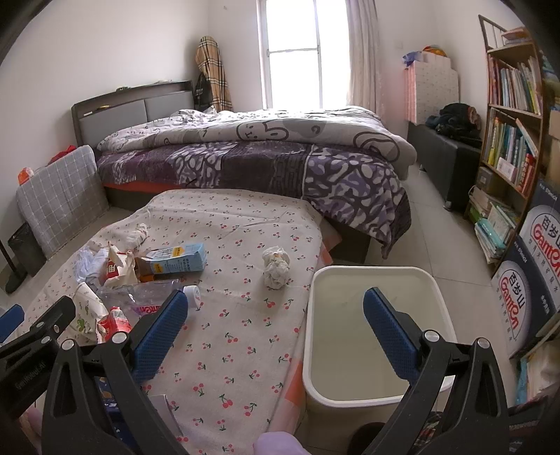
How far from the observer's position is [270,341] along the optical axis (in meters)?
0.243

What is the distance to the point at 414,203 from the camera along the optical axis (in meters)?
1.041

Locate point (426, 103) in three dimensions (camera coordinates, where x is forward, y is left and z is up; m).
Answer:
(1.286, -1.314, 1.119)

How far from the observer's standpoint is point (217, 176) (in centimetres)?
66.7

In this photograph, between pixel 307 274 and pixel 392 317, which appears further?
pixel 307 274

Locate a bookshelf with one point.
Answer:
[507, 140]

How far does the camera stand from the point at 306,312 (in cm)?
27.4

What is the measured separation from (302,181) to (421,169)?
5.022 ft

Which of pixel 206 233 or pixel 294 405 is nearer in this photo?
pixel 294 405

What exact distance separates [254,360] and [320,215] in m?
0.417

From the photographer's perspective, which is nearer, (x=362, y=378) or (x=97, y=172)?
(x=362, y=378)

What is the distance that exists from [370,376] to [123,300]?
1.432 ft

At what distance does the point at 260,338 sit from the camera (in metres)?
0.247

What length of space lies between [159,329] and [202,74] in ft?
9.359

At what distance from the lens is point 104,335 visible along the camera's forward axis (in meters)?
0.181

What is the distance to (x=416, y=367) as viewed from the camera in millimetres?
54

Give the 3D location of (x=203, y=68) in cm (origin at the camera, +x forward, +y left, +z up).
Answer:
(194.6, 87.5, 198.4)

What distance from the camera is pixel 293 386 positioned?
19.7cm

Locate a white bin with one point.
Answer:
(371,336)

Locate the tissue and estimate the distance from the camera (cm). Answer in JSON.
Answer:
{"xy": [276, 268], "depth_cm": 30.7}
